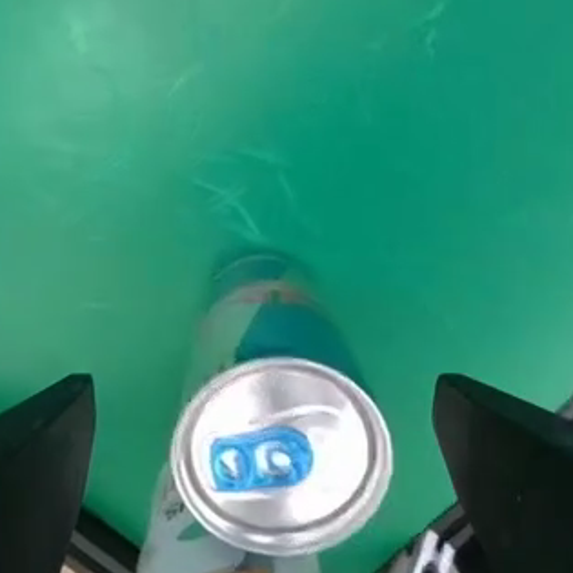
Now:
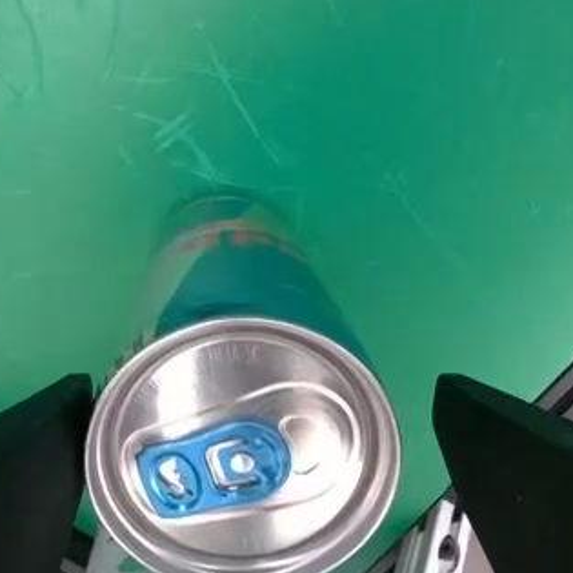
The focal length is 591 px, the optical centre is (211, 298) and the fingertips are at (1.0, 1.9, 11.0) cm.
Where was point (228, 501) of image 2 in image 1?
[267, 485]
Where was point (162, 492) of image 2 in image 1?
[222, 473]
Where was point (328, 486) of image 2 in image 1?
[338, 482]
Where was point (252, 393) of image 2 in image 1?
[291, 410]
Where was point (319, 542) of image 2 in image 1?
[330, 521]
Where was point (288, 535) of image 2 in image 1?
[307, 515]
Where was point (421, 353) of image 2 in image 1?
[418, 390]
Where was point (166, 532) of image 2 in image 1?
[219, 504]
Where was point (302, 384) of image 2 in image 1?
[326, 408]
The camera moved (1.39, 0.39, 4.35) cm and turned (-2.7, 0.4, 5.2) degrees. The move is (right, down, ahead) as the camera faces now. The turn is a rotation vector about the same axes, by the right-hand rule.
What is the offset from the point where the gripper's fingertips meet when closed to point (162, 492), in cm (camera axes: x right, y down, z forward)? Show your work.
Same point in image 1: (222, 473)
Lens distortion: small
Without the rotation = (222, 473) rotated by (2.7, -0.4, -5.2) degrees = (232, 442)
Disparity in x = 232 − 162 = 70 px
Pixels from centre = 232 − 211 = 21 px
Depth = (focal length × move right − pixels from centre × move ahead) ÷ disparity = (591 × 1.39 − 21 × 4.35) ÷ 70 = (821.49 − 91.35) ÷ 70 = 730.14 ÷ 70 = 10.4 cm
Right of the camera = (x − centre x) × depth ÷ focal length = (162 − 211) × 10.4 ÷ 591 = -0.9 cm
Down from the camera = (y − centre y) × depth ÷ focal length = (492 − 298) × 10.4 ÷ 591 = 3.4 cm
Offset = (right, down, depth) − fingertips = (-0.9, 3.4, 10.4) − (1.0, 1.9, 11.0) = (-1.9, 1.5, -0.6) cm
Between the fingers? maybe
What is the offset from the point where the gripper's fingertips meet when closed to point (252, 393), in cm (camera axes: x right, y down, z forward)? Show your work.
Same point in image 1: (291, 410)
Lens distortion: small
Without the rotation = (291, 410) rotated by (2.7, -0.4, -5.2) degrees = (295, 374)
Disparity in x = 295 − 252 = 43 px
Pixels from centre = 295 − 211 = 84 px
Depth = (focal length × move right − pixels from centre × move ahead) ÷ disparity = (591 × 1.39 − 84 × 4.35) ÷ 43 = (821.49 − 365.4) ÷ 43 = 456.09 ÷ 43 = 10.6 cm
Right of the camera = (x − centre x) × depth ÷ focal length = (252 − 211) × 10.6 ÷ 591 = 0.7 cm
Down from the camera = (y − centre y) × depth ÷ focal length = (393 − 298) × 10.6 ÷ 591 = 1.7 cm
Offset = (right, down, depth) − fingertips = (0.7, 1.7, 10.6) − (1.0, 1.9, 11.0) = (-0.3, -0.2, -0.4) cm
Between the fingers? yes
